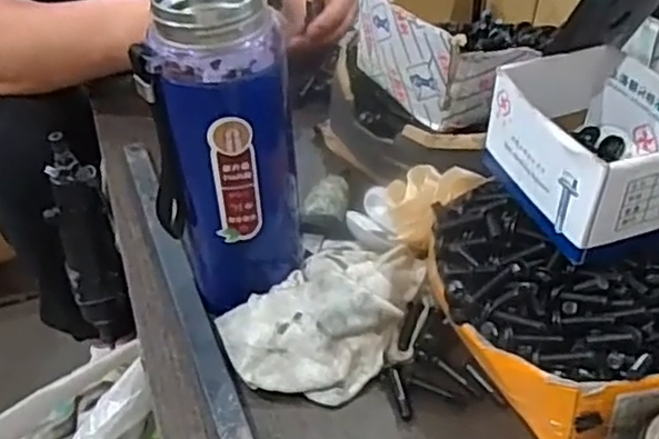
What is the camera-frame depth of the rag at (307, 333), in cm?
48.8
